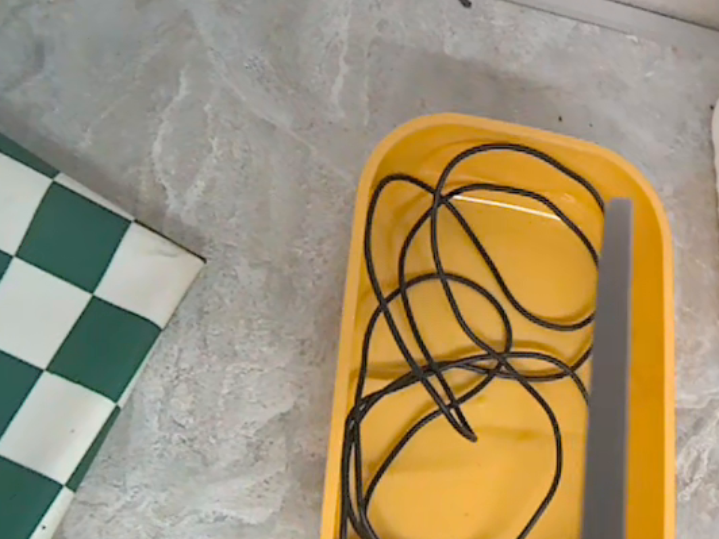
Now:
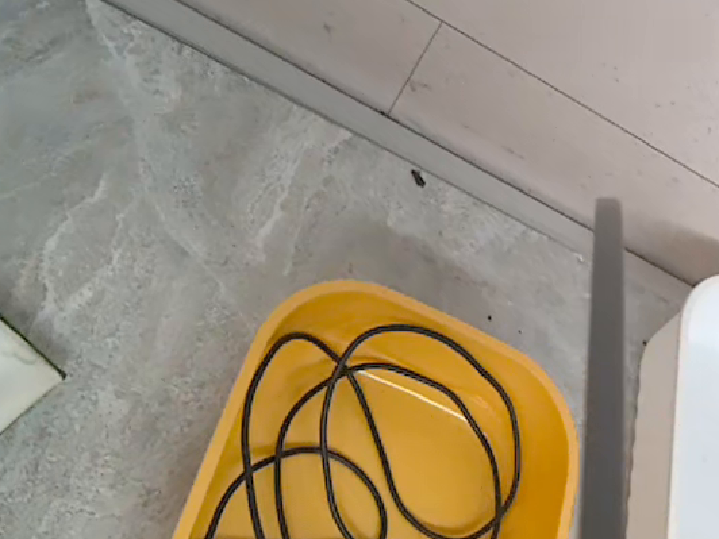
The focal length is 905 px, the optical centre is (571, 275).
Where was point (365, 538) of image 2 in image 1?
[494, 341]
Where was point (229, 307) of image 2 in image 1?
[324, 166]
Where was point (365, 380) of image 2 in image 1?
[461, 203]
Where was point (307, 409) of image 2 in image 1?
[417, 241]
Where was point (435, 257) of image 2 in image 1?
[497, 73]
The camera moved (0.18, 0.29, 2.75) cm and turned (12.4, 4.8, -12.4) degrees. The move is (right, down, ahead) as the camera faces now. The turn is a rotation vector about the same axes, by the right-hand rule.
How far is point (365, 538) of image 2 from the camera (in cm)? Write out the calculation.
Same point in image 1: (494, 341)
Lens distortion: small, but non-square pixels can throw off triangulation
Estimated depth ≈ 44.1 cm
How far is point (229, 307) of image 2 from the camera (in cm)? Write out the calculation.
Same point in image 1: (324, 166)
Lens distortion: small
Without the rotation = (324, 166) rotated by (-12.4, -4.8, 12.4) degrees = (252, 301)
Shift in x = 252 - 229 = 23 px
Pixels from centre = 252 - 571 = -319 px
Depth = (focal length × move right - pixels from centre × move ahead) / shift = (905 × 0.18 - (-319) × 2.75) / 23 = (162.9 - (-877.25)) / 23 = 1040.15 / 23 = 45.2 cm
